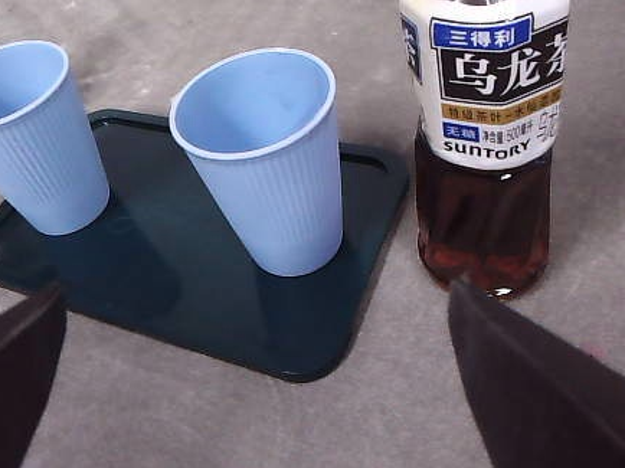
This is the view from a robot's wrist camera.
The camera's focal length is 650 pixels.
the tray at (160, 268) L-R distance from jaws: 2.3 inches left
gripper lateral delta to the cup at (48, 143): 4.7 inches left
the tray range from camera: 15.3 inches
